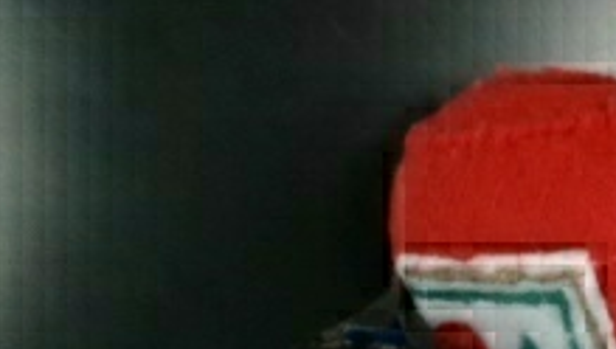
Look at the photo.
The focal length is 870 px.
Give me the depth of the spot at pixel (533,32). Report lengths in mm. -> 189 millimeters
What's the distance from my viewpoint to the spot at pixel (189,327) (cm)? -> 20.1 centimeters
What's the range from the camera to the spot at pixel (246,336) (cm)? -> 20.0 centimeters
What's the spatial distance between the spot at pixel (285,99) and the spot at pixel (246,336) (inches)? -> 2.1 inches
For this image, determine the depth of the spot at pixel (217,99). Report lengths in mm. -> 198 millimeters
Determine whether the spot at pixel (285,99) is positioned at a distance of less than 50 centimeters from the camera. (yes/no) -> yes
